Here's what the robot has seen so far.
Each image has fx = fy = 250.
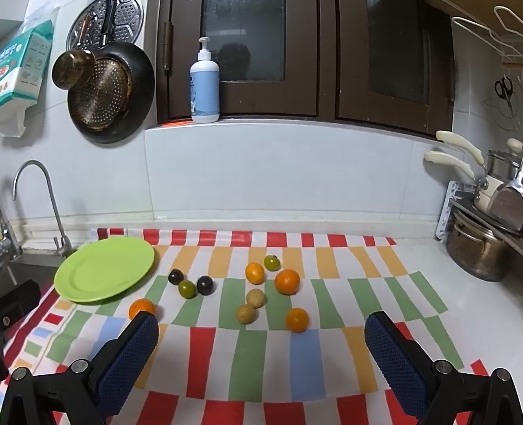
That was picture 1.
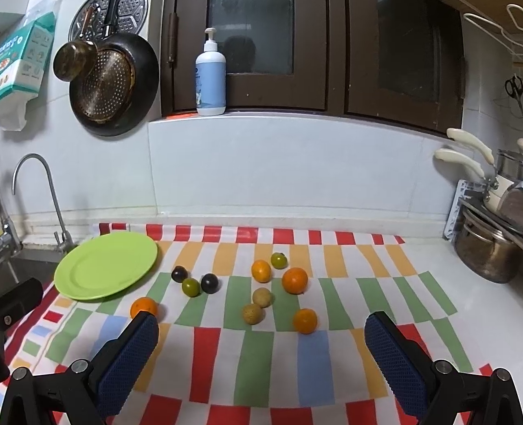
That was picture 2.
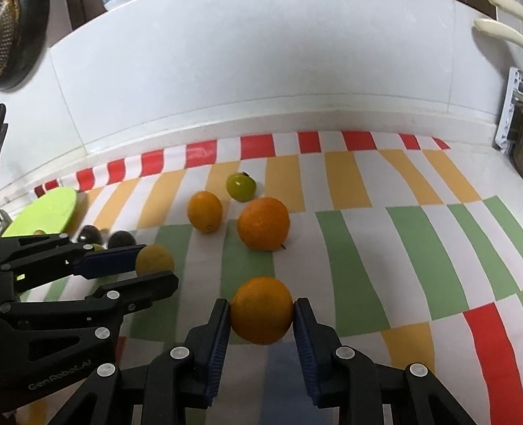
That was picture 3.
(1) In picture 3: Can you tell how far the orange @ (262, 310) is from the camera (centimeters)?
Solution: 10.5 centimetres
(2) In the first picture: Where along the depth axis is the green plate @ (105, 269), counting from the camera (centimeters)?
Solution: 41.7 centimetres
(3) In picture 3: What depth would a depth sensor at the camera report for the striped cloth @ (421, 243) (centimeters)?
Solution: 17.8 centimetres
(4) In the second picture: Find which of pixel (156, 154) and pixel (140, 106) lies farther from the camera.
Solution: pixel (156, 154)
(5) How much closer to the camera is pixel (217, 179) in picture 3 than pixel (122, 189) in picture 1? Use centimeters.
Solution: 23.5 centimetres
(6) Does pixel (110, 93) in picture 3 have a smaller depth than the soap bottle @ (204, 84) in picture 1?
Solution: yes
